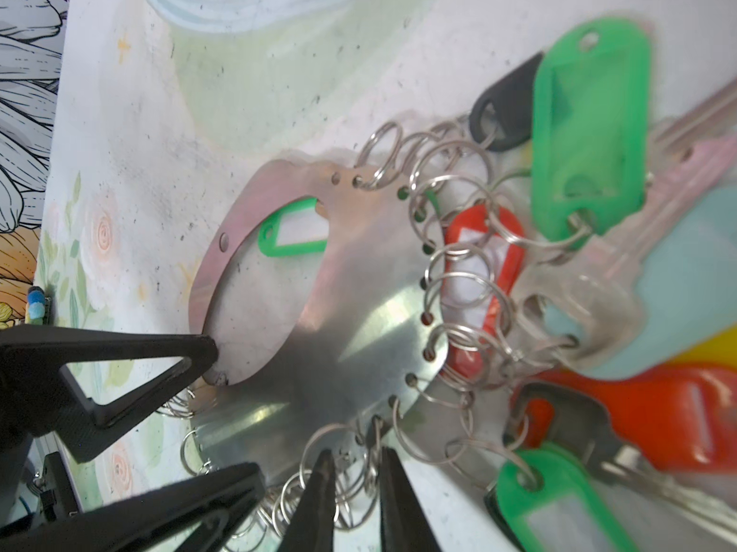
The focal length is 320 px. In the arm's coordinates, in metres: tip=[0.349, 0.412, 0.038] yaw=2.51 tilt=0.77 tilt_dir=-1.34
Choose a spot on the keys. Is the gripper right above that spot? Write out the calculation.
Keys: pixel (599, 284)
Spot straight below the gripper: (389, 438)
Error right in the image: about 0.059 m
Error up in the image: about 0.049 m
Image right, in the arm's axes = (cos(yaw), sin(yaw)) = (cos(2.51), sin(2.51)) = (-0.807, 0.590)
Image up, in the arm's axes = (-sin(yaw), cos(yaw)) = (-0.590, -0.807)
Move = error right * image right + error up * image up = 0.059 * (-0.807, 0.590) + 0.049 * (-0.590, -0.807) = (-0.077, -0.005) m
Goal = tip + move = (0.349, 0.412) + (-0.077, -0.005) = (0.272, 0.407) m
Length of the move = sqrt((-0.077)^2 + (-0.005)^2) = 0.077 m
Lined up (within 0.02 m)? 0.077 >= 0.02, so no
